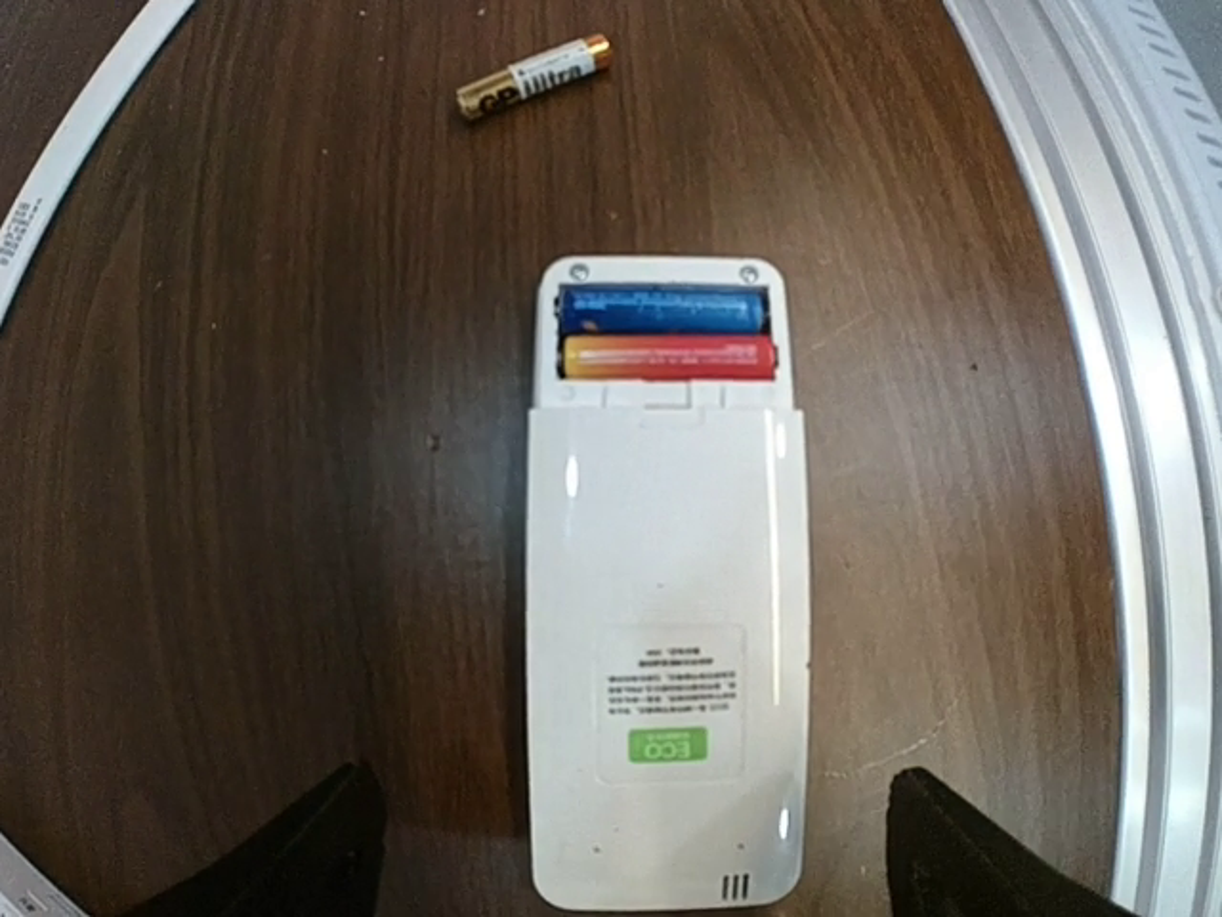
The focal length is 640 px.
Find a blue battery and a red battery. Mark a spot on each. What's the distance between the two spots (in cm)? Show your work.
Blue battery: pixel (661, 310), depth ≈ 12.8 cm
Red battery: pixel (669, 358), depth ≈ 12.7 cm
Offset in the image plane ≈ 1.0 cm
Depth offset = 12.8 − 12.7 = 0.1 cm
Straight-line distance = √(offset in the image plane² + depth offset²) = √(1.0² + 0.1²) = 1.0 cm
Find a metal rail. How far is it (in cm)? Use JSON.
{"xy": [1127, 383], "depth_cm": 14.2}
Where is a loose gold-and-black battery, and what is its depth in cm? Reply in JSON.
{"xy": [533, 77], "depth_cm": 14.5}
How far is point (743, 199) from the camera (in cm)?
14.8
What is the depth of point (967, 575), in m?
0.136
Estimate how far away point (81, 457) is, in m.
0.139
